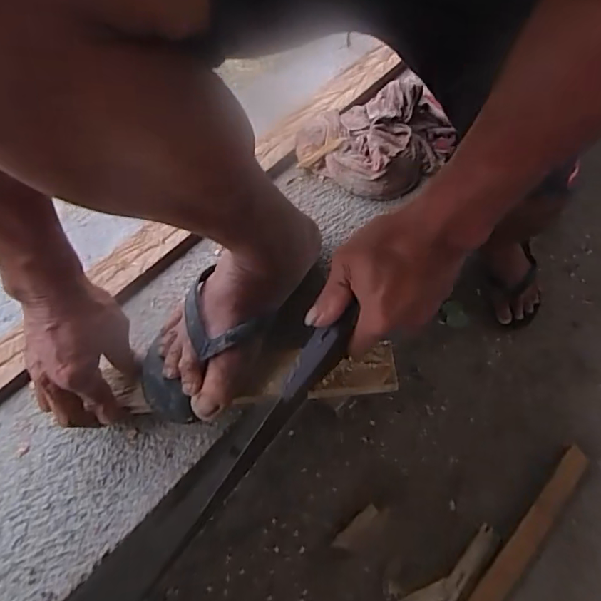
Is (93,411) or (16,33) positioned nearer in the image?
(16,33)

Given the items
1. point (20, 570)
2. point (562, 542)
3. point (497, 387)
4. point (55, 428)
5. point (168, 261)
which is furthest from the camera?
point (497, 387)

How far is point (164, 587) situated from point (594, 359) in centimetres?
85.4

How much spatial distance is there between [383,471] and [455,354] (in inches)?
10.29

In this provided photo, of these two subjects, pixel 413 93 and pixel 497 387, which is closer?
pixel 413 93

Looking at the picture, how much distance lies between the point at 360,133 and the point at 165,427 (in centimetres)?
39.6

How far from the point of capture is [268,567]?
84.8 centimetres

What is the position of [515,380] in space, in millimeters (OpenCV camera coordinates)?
(412, 145, 918)

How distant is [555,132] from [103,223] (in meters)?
0.519

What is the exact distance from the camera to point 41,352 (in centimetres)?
41.5

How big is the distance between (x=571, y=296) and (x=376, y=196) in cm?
65.8

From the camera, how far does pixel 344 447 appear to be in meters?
0.919

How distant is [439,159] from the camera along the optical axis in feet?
1.908

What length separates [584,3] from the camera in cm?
24.0

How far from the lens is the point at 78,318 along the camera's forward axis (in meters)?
0.404

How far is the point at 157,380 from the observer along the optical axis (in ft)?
1.470

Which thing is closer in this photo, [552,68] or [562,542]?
[552,68]

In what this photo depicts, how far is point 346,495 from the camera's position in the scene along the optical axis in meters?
0.873

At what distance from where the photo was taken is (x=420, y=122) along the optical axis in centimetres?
59.1

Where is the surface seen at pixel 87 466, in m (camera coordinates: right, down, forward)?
(-0.189, 0.144, 0.473)

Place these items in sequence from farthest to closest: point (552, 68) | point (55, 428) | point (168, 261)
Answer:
point (168, 261), point (55, 428), point (552, 68)

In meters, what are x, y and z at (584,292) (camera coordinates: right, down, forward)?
(0.610, -0.022, 0.999)

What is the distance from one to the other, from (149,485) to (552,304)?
2.852 feet
